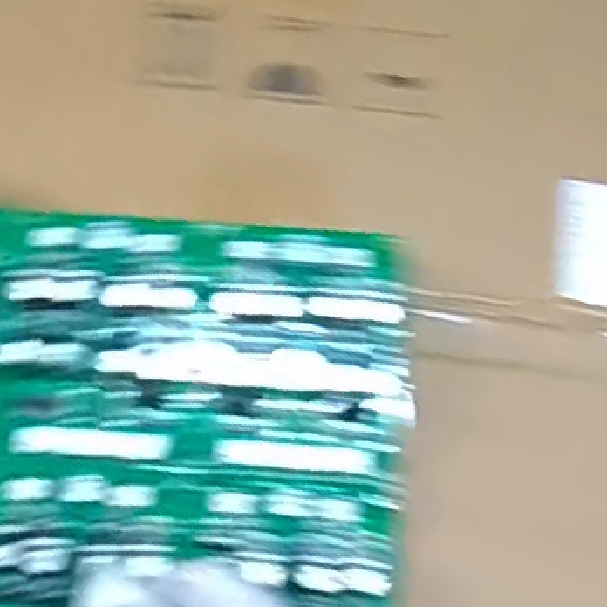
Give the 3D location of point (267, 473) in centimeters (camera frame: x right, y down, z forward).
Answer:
(-1.3, 5.8, 35.1)

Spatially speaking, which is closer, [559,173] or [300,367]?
[300,367]

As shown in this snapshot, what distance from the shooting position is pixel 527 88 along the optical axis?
16.35 inches

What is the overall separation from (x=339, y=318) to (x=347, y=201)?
79 millimetres

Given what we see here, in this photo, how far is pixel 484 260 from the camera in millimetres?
400

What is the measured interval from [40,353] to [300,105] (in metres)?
0.152

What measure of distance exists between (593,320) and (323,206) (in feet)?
0.373

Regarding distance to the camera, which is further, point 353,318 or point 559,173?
point 559,173

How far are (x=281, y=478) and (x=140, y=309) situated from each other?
0.249 feet

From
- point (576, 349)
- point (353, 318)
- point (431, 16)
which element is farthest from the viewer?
point (431, 16)

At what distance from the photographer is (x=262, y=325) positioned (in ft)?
1.149

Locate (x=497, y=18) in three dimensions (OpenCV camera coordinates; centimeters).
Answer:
(8.1, -12.0, 42.4)

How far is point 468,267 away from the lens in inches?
15.73

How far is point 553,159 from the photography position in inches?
16.08

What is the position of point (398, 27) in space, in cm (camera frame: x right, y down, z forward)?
(4.0, -11.7, 42.4)

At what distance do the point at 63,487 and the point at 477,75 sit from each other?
0.231 meters

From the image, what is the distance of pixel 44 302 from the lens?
13.32 inches

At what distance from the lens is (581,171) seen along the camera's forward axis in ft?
1.340

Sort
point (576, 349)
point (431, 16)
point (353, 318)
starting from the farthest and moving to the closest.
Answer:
point (431, 16) → point (576, 349) → point (353, 318)

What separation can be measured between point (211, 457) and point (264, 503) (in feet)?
0.077

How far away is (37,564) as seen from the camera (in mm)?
323

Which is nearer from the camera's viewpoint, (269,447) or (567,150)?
(269,447)

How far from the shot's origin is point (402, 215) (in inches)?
16.06
